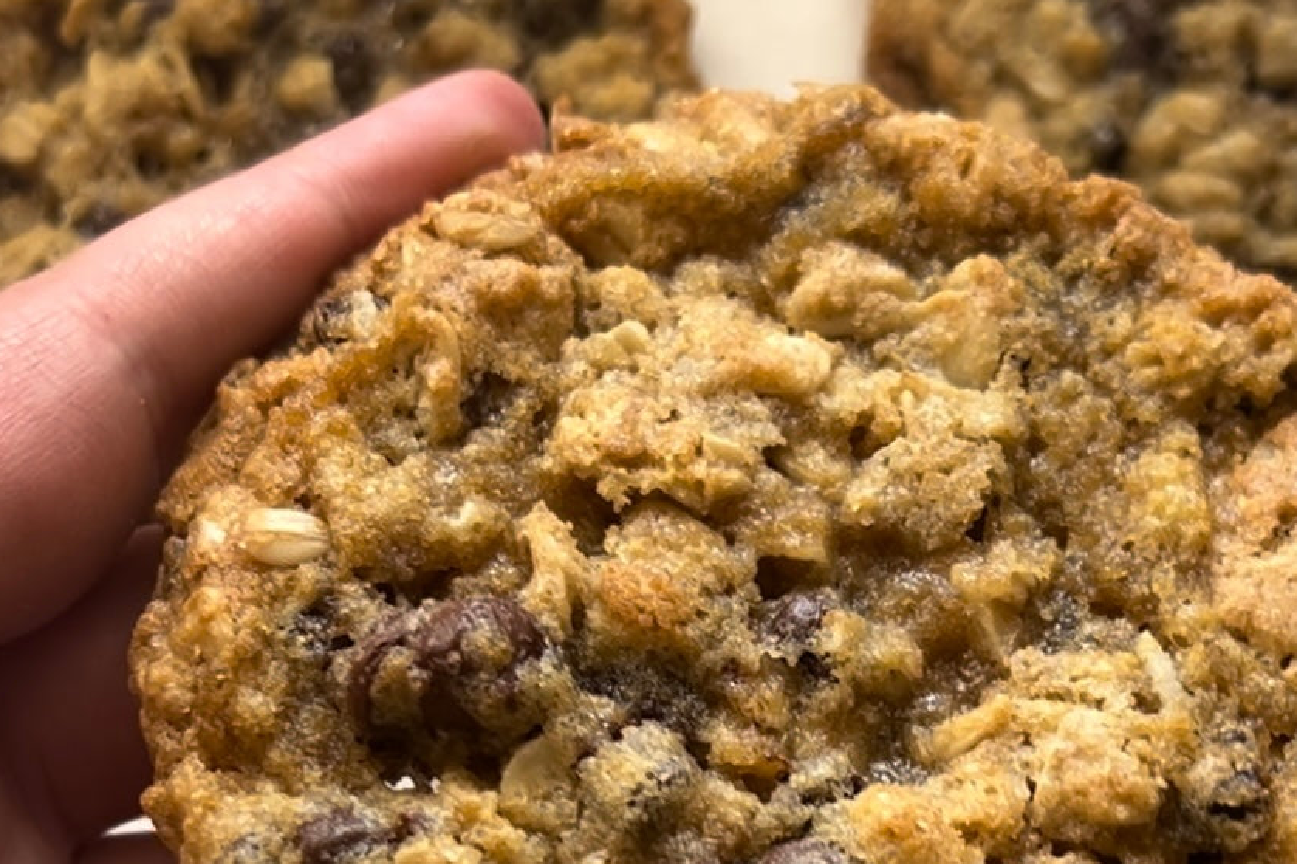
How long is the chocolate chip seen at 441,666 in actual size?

About 0.6 inches.

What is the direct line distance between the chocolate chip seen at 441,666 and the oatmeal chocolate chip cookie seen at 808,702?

About 1.0 inches.

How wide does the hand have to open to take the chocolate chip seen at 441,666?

About 0.4 inches.

